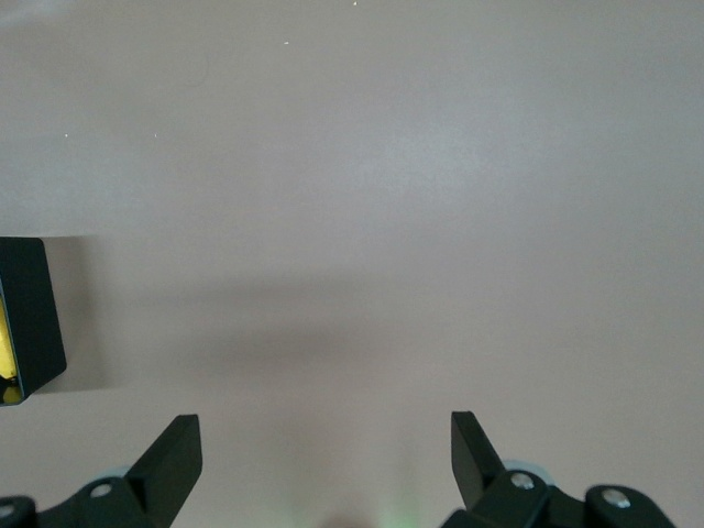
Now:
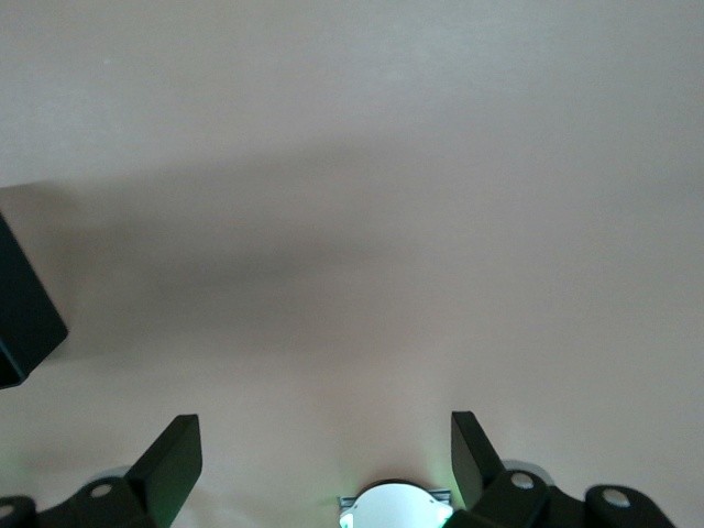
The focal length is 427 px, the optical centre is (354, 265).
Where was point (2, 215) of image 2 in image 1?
[41, 259]
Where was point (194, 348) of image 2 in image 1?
[178, 391]
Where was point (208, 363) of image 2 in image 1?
[188, 407]
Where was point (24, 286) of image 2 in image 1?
[43, 319]
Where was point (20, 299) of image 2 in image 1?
[38, 329]
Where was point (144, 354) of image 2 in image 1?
[131, 395]
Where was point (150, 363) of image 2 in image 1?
[134, 404]
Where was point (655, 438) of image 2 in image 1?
hidden
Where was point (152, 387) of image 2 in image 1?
[131, 429]
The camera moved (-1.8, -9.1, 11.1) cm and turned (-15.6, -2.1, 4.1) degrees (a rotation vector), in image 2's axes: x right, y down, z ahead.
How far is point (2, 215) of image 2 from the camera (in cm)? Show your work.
In image 1: (41, 259)
Lens distortion: small
Corrected for the turn = (41, 259) rotated by (15.6, 2.1, -4.1) degrees = (51, 164)
Shift in y = 164 - 215 = -51 px
Pixels from centre = 164 - 265 = -101 px
Depth = (focal length · move down - pixels from centre · move ahead) / shift = (427 · (-9.1) - (-101) · 11.1) / (-51) = (-3885.7 - (-1121.1)) / (-51) = -2764.6 / (-51) = 54.2 cm
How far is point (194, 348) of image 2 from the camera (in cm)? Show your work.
In image 1: (178, 391)
Lens distortion: small
Corrected for the turn = (178, 391) rotated by (15.6, 2.1, -4.1) degrees = (208, 281)
Shift in y = 281 - 348 = -67 px
Pixels from centre = 281 - 265 = 16 px
Depth = (focal length · move down - pixels from centre · move ahead) / shift = (427 · (-9.1) - 16 · 11.1) / (-67) = (-3885.7 - 177.6) / (-67) = -4063.3 / (-67) = 60.6 cm
